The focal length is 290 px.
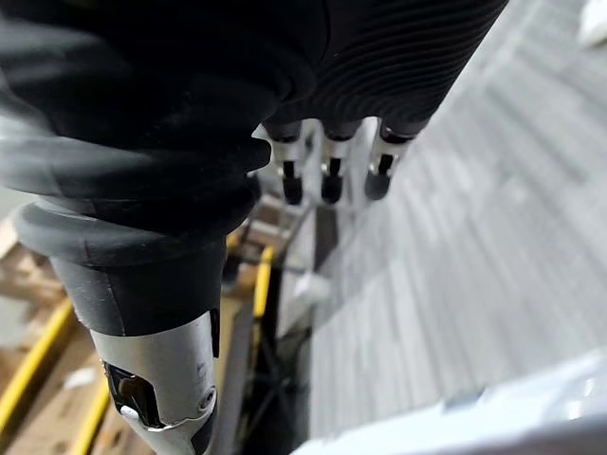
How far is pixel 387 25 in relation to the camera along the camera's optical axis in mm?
65

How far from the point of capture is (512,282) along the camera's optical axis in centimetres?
68.4

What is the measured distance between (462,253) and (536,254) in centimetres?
20.2

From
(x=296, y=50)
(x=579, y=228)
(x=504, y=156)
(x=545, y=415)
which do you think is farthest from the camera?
(x=504, y=156)

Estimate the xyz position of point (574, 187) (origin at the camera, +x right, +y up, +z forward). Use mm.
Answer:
(606, 114, 613)

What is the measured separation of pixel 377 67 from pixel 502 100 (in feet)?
3.467

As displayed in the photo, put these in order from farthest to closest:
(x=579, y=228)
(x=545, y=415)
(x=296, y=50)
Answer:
1. (x=579, y=228)
2. (x=545, y=415)
3. (x=296, y=50)

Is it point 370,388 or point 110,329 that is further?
point 370,388

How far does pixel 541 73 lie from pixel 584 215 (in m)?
0.447

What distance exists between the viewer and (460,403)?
18.9 cm

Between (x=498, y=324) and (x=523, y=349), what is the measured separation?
77 millimetres

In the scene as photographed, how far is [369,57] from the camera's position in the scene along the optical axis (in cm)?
7.3

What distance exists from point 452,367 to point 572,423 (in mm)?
766

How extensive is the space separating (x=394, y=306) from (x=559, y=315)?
0.536 meters

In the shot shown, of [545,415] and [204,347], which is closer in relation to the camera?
[204,347]

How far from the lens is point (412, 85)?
83 millimetres

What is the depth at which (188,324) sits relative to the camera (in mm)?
71

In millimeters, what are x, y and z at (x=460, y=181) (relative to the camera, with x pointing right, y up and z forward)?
(535, 188, 929)

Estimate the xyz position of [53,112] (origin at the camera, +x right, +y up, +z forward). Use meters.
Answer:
(-0.040, 0.021, 0.047)

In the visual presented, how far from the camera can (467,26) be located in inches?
2.68

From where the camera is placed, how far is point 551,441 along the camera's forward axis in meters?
0.128

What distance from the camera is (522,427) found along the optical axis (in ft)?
0.453

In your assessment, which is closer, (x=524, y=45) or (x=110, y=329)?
(x=110, y=329)
